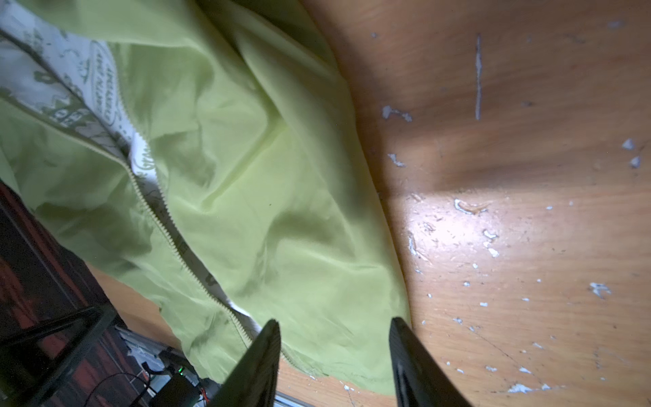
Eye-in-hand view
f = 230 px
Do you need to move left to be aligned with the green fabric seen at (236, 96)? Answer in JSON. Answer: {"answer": true}
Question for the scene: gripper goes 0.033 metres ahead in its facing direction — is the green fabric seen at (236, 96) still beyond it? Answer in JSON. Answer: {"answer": true}
